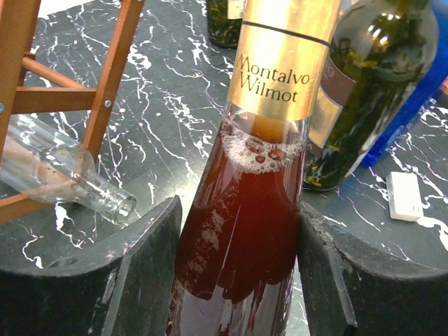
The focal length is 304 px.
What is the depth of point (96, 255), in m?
0.081
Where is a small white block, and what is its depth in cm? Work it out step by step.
Position in the image: (406, 196)
Opposite edges: (402, 173), (407, 221)
Apparent size = √((407 - 402)² + (221 - 173)²) = 48 px
True size ≈ 5.8 cm
Distance from the camera = focal length · true size / apparent size = 304 · 5.8 / 48 = 36.7 cm
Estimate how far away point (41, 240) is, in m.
0.315
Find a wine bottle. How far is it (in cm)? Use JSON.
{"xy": [247, 203], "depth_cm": 10.6}
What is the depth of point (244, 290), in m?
0.112
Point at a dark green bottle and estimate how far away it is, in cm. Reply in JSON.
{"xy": [364, 92], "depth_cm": 21.9}
